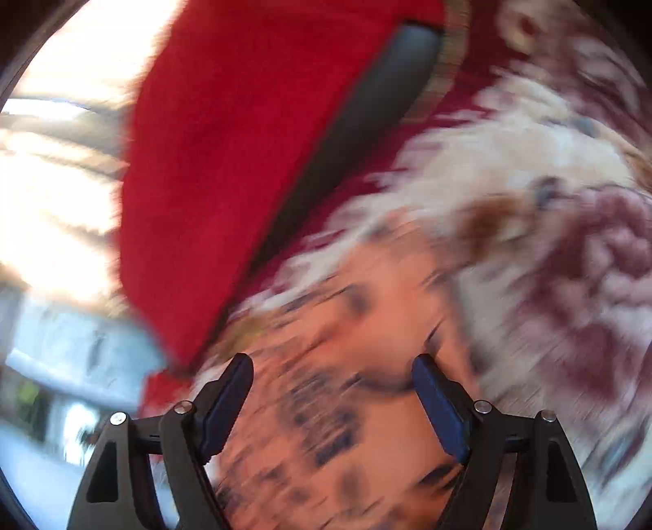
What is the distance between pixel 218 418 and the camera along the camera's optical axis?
0.072 meters

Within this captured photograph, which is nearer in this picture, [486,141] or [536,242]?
[536,242]

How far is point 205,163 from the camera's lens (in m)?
0.331

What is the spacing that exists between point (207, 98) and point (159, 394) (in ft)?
2.912

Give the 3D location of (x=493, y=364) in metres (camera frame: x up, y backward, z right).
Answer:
(-0.040, -0.101, 0.082)

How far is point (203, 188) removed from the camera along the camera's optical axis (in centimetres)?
35.7

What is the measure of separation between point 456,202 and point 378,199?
0.282ft

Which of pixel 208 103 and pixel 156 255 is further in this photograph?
pixel 156 255

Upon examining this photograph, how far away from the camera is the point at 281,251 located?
0.359m

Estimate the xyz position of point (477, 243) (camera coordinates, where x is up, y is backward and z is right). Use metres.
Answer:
(0.025, -0.131, 0.090)

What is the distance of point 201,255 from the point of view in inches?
17.36

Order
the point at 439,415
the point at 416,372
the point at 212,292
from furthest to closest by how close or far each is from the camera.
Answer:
the point at 212,292 > the point at 416,372 > the point at 439,415

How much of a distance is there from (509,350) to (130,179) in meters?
0.676

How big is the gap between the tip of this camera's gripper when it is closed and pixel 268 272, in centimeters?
26.0

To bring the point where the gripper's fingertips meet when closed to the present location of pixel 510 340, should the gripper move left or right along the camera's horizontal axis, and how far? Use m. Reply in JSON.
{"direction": "right", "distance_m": 0.089}

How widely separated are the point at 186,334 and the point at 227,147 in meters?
0.536

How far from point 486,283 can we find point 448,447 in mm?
91

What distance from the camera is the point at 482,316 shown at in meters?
0.115

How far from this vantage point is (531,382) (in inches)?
3.23

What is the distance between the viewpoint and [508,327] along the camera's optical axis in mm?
101

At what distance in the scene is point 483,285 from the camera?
121 mm

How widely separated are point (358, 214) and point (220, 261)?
0.299m

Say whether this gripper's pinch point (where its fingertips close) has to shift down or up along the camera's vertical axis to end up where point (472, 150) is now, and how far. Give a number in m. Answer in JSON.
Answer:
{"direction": "up", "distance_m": 0.139}

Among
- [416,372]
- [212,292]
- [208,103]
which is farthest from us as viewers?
[212,292]

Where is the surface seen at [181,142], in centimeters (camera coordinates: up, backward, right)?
(24.0, -31.8, -24.7)

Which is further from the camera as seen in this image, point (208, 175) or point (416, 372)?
point (208, 175)

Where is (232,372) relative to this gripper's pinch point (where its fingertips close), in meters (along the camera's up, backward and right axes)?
(0.001, 0.036, -0.040)
